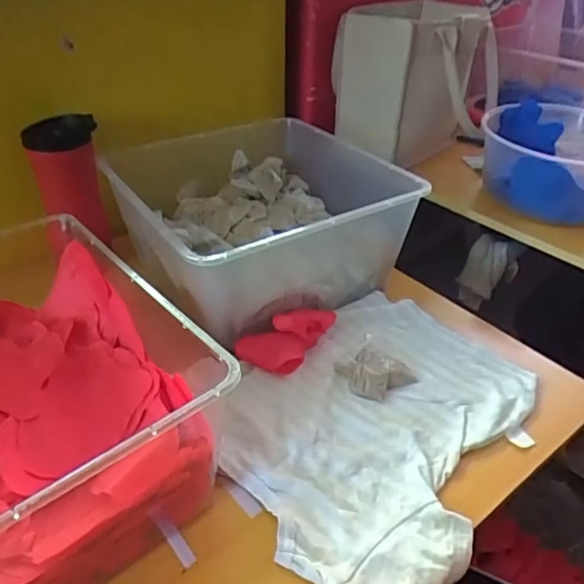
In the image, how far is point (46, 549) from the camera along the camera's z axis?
0.341 metres

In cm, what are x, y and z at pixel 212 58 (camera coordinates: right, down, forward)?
(-17.5, -51.5, 117.5)

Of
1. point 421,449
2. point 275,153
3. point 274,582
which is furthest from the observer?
point 275,153

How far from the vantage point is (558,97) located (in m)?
1.049

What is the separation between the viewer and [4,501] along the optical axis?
14.09 inches

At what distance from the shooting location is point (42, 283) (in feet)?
2.368

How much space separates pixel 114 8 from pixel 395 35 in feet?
2.332

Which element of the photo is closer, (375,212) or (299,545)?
(299,545)

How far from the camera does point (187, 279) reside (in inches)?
21.36

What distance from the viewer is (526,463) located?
47.0 cm

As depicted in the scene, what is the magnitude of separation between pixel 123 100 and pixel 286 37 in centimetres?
69.0

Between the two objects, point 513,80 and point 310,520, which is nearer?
point 310,520

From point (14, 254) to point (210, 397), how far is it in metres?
0.468

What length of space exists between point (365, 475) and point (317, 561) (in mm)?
85

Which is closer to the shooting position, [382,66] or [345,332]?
[345,332]

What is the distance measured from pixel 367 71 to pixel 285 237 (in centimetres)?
46.9

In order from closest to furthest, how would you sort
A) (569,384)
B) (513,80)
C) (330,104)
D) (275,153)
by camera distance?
(569,384) < (275,153) < (330,104) < (513,80)

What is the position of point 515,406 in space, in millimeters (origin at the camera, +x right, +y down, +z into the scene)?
(214, 110, 511)

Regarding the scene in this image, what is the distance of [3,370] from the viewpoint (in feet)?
1.428

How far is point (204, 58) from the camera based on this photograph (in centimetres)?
118.2

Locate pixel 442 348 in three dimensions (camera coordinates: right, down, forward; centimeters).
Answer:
(16.7, 6.2, 58.9)

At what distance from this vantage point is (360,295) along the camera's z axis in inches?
25.62

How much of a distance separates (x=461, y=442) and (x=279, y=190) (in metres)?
0.431
